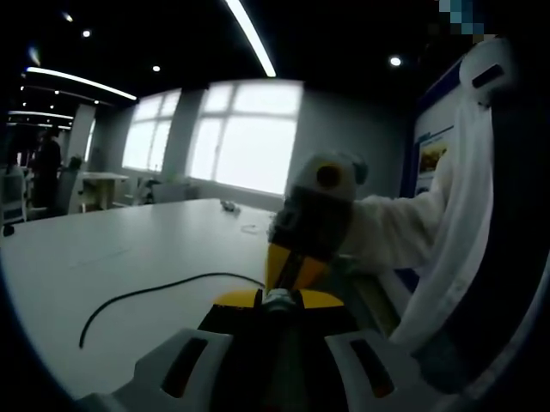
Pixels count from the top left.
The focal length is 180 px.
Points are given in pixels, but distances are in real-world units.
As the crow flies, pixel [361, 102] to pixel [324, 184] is 8.4 ft.
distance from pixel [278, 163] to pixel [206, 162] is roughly 3.8 ft
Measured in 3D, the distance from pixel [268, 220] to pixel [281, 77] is 7.0 ft.
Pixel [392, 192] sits 6.8 ft from the camera.
